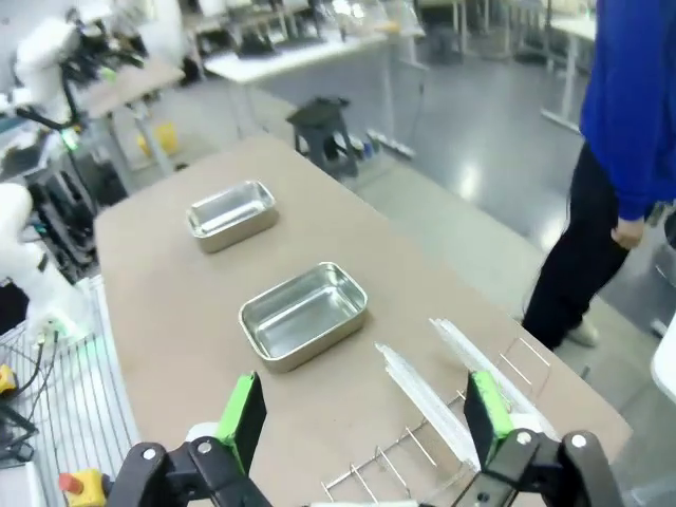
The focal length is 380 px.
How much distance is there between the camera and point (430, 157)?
99.32 inches

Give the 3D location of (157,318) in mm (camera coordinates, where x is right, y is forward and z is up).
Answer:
(-345, 673, -104)

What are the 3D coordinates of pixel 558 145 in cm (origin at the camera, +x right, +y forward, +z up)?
(168.3, 251.2, 91.0)

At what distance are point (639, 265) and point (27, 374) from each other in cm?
263.3

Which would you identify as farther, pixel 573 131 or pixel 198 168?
pixel 573 131

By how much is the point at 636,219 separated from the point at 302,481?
87.7cm

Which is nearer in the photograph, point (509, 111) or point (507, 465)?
point (507, 465)

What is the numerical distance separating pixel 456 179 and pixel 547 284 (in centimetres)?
133.5

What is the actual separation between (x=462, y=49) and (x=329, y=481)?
5.097 meters

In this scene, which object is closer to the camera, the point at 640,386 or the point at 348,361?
the point at 348,361

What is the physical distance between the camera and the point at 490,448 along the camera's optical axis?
0.346ft

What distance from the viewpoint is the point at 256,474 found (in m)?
0.456

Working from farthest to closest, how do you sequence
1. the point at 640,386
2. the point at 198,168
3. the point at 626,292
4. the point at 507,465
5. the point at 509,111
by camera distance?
the point at 509,111 > the point at 626,292 > the point at 640,386 > the point at 198,168 > the point at 507,465

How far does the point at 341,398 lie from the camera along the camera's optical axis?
0.526 metres

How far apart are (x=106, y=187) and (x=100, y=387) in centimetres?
198.9

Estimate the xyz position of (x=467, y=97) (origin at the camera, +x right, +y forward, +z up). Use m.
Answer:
(1.195, 3.197, 1.542)

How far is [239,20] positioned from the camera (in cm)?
321.2

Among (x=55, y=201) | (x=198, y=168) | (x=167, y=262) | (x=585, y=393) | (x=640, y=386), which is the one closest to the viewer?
(x=585, y=393)

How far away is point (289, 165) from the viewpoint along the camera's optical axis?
3.215 ft

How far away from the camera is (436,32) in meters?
4.131

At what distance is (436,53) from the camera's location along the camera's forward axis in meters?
4.167

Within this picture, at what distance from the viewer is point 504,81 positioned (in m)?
3.421

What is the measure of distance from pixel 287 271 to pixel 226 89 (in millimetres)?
3981
